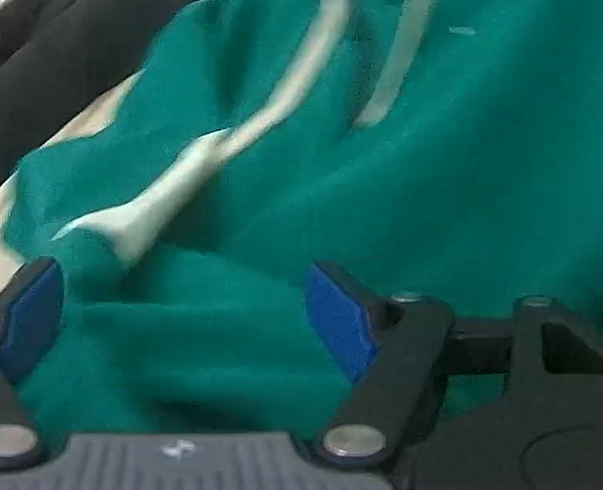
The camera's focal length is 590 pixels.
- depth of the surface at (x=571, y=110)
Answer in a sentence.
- The z-distance from the camera to the surface at (x=571, y=110) is 22.4 cm.
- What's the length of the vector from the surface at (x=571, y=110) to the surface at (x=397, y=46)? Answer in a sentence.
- The actual distance between the surface at (x=571, y=110) and the surface at (x=397, y=46) is close to 12.5 cm.
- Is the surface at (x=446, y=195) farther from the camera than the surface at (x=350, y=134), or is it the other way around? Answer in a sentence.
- Depth comparison of the surface at (x=446, y=195) and the surface at (x=350, y=134): the farther is the surface at (x=350, y=134).
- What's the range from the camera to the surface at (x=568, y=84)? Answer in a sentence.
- Relative to the camera, the surface at (x=568, y=84) sits at a depth of 22.7 cm.
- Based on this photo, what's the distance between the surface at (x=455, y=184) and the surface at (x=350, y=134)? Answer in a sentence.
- In the real scene, the surface at (x=455, y=184) and the surface at (x=350, y=134) are separated by 10.4 cm, point to point.
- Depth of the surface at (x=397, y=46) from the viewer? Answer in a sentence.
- Looking through the camera, the surface at (x=397, y=46) is about 32.0 cm away.
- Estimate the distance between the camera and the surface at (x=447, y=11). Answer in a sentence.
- The surface at (x=447, y=11) appears at a camera distance of 30.7 cm.
